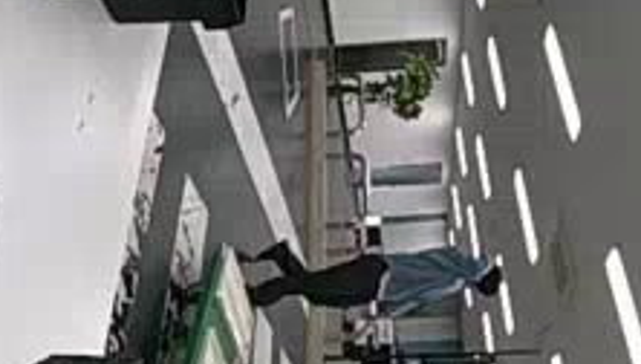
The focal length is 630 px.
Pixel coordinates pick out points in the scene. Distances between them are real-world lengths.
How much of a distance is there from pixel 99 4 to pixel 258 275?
13.627 feet

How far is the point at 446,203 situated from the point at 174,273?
9.671 m

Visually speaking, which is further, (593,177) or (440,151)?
(440,151)

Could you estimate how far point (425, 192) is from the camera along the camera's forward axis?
39.713 feet

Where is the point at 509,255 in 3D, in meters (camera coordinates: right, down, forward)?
(2.764, 1.075, 8.973)

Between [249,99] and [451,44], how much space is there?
22.108ft

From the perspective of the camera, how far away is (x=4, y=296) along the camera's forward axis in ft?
1.643

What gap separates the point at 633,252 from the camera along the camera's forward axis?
14.336 feet

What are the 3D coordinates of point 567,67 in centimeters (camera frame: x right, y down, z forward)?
(232.2, -107.3, 570.3)

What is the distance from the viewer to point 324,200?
7874 millimetres

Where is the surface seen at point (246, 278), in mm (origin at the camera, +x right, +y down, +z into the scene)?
(-496, 664, 4377)

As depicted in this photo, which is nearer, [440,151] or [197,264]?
[197,264]

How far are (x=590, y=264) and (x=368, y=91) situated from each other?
510.7 centimetres

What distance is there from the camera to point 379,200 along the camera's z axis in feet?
39.917

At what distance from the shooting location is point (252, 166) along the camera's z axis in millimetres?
4874

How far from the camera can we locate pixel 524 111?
764.2 cm

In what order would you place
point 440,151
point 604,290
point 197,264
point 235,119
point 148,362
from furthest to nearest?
point 440,151 > point 604,290 > point 235,119 > point 197,264 > point 148,362

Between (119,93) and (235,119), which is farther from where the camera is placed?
(235,119)

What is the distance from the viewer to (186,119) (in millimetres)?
3365

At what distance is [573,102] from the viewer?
5.590 metres

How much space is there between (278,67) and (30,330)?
19.454 feet

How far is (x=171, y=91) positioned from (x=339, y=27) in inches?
310.35

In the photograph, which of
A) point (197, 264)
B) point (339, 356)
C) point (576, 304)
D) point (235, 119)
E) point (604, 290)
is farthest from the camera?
point (339, 356)
